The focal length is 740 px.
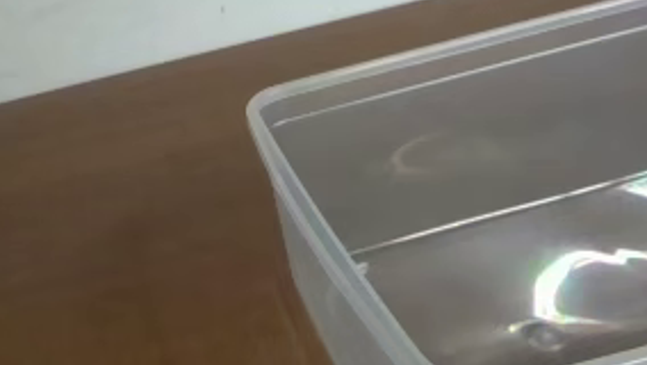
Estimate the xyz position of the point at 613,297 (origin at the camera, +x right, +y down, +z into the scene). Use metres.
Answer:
(0.123, 0.050, 0.355)

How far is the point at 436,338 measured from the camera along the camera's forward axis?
13.34 inches

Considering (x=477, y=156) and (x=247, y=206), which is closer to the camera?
(x=477, y=156)

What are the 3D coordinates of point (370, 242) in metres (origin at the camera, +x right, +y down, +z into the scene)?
(0.021, 0.030, 0.384)

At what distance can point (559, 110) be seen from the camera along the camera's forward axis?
38.3cm

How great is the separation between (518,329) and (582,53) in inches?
5.15

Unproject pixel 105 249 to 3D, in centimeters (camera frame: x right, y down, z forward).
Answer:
(-12.2, 3.8, 40.3)

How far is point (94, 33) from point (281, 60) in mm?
154

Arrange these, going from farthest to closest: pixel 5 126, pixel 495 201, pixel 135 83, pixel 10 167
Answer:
pixel 135 83 > pixel 5 126 > pixel 10 167 > pixel 495 201

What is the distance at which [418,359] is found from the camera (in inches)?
8.08

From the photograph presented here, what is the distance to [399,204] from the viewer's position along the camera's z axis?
0.38 m

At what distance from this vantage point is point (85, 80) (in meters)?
0.60

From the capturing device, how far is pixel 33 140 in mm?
520

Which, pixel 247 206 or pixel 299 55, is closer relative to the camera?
pixel 247 206

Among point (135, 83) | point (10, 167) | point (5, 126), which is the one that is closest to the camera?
point (10, 167)

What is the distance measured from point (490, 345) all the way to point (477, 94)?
0.11 m

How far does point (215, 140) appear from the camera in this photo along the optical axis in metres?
0.50

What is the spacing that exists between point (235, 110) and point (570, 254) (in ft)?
0.81

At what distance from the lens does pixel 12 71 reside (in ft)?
1.87

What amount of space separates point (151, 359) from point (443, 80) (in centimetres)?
18.3

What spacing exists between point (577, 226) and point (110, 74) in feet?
1.25

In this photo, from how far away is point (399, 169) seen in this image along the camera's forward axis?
36.8cm

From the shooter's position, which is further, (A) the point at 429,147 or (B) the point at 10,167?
(B) the point at 10,167
